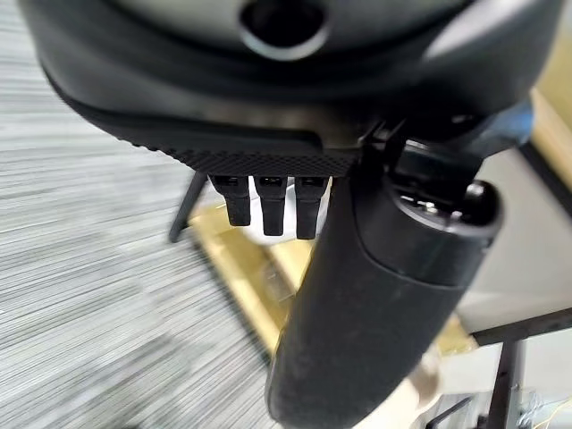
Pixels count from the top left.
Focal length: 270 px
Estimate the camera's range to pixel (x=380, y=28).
4.0 cm, roughly.
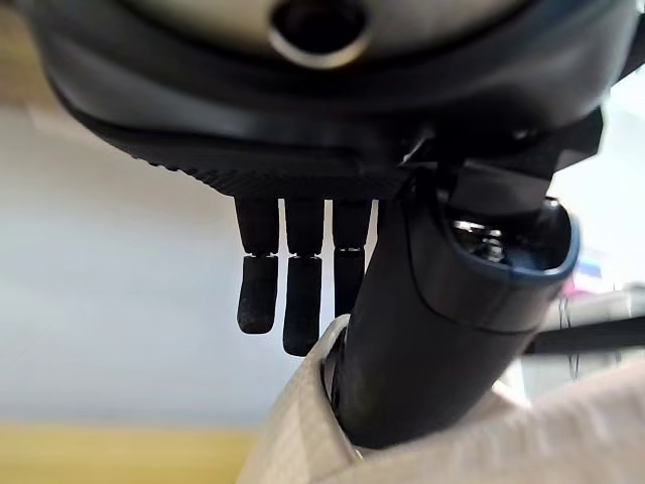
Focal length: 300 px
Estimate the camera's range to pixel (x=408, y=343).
6.5 cm, roughly.
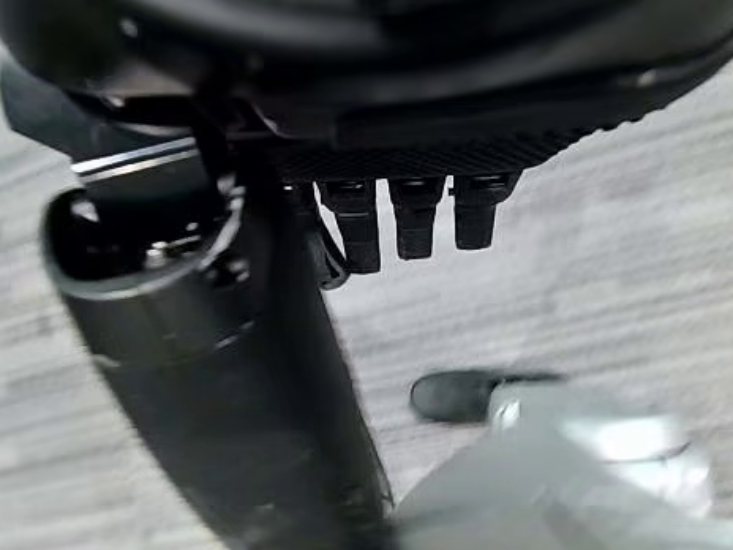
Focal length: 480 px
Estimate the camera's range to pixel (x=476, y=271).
59.5 cm, roughly.
